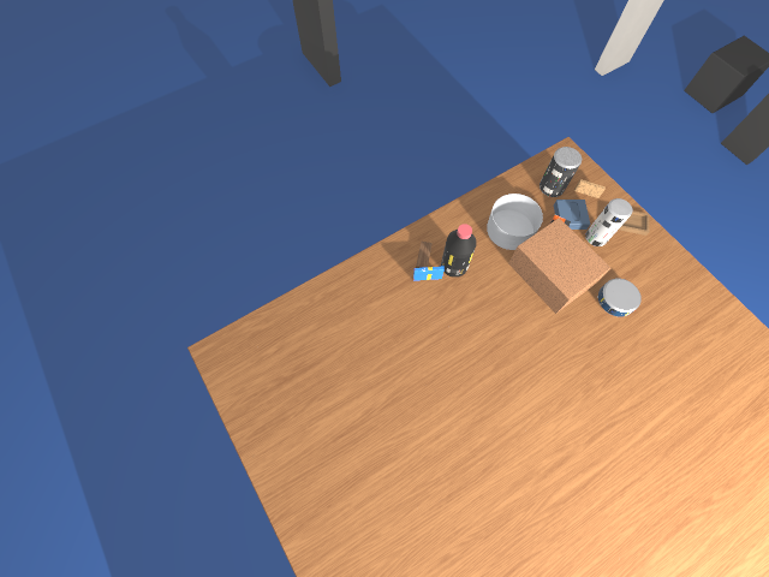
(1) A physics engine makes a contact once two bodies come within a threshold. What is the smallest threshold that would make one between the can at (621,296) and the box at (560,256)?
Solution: 16 millimetres
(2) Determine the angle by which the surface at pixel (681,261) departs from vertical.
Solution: 90 degrees
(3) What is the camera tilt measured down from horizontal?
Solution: 66 degrees
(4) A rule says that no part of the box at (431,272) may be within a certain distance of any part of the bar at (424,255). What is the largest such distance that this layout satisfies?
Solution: 14 millimetres
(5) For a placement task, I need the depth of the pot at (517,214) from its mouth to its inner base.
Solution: 65 millimetres
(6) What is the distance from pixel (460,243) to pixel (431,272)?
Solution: 111 millimetres
